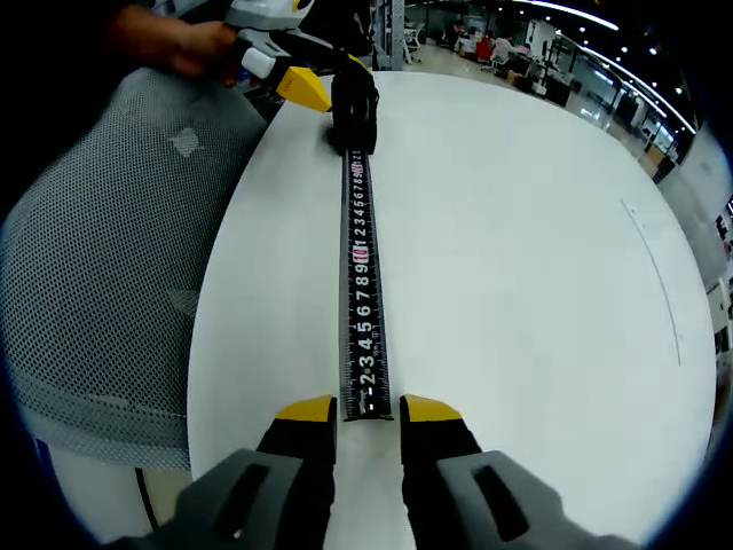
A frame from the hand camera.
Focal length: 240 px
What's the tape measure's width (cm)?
about 2.4cm
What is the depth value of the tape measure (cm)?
about 12.3cm
